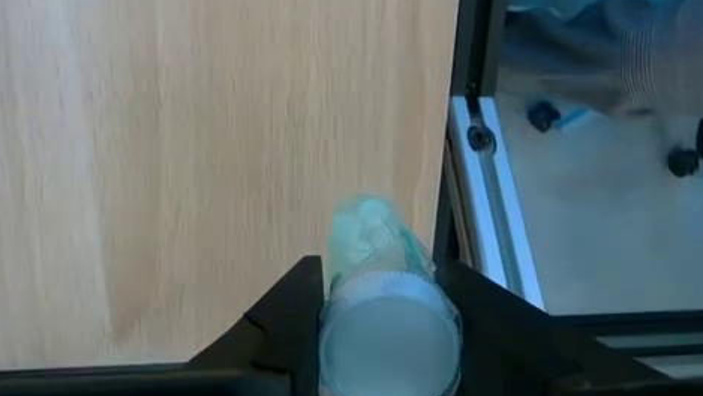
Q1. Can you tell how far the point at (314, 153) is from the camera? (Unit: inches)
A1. around 6.4 inches

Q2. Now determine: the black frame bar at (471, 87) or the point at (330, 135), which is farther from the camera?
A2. the black frame bar at (471, 87)

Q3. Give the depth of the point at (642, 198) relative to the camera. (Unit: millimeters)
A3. around 986 millimeters

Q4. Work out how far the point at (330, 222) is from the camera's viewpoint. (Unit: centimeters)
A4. around 17.2 centimeters

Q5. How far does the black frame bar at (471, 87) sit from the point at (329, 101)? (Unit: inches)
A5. around 2.9 inches

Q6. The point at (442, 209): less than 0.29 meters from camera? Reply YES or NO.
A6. YES

